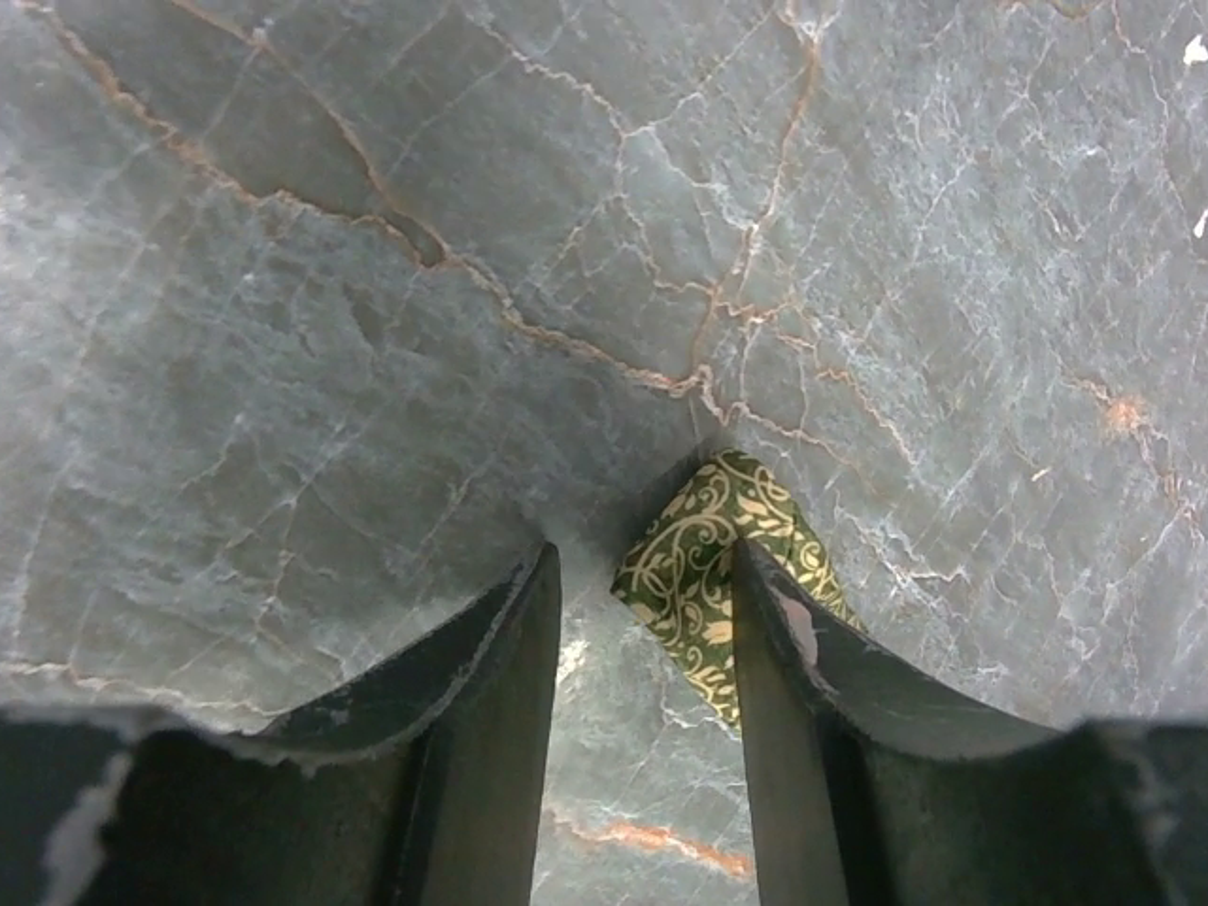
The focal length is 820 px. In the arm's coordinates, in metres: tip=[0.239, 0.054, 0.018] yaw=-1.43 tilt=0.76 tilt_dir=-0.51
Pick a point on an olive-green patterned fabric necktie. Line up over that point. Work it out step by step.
Olive-green patterned fabric necktie: at (731, 504)
Going straight down, the gripper lands at: (636, 553)
Error right in the image ≈ 0.017 m
Error up in the image ≈ 0.008 m
Image right, in the arm's axes = (cos(yaw), sin(yaw)) = (cos(-1.43), sin(-1.43)) = (0.140, -0.990)
Image up, in the arm's axes = (-sin(yaw), cos(yaw)) = (0.990, 0.140)
Move = error right * image right + error up * image up = 0.017 * (0.140, -0.990) + 0.008 * (0.990, 0.140) = (0.010, -0.016) m
Goal = tip + move = (0.239, 0.054) + (0.010, -0.016) = (0.249, 0.038) m
Length of the move = sqrt(0.010^2 + (-0.016)^2) = 0.019 m
Lined up to begin with (within 0.02 m)? 0.019 < 0.02, so yes
